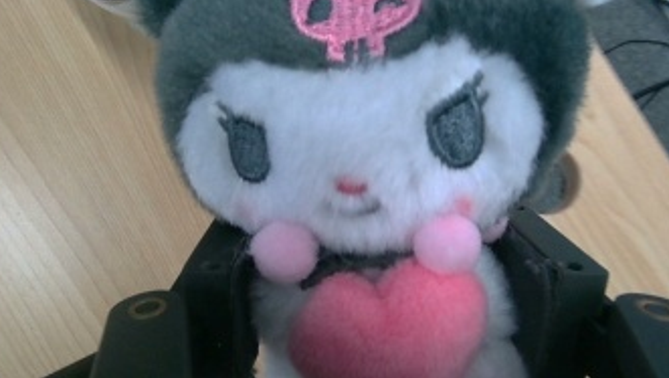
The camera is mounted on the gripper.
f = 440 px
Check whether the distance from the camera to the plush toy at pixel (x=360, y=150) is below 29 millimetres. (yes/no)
No.

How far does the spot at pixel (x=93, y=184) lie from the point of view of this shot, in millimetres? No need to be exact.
287

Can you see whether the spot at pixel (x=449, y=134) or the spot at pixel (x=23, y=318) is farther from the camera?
spot at pixel (x=23, y=318)

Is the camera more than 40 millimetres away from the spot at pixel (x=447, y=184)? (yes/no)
Yes.

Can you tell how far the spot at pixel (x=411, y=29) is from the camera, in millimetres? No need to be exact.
62

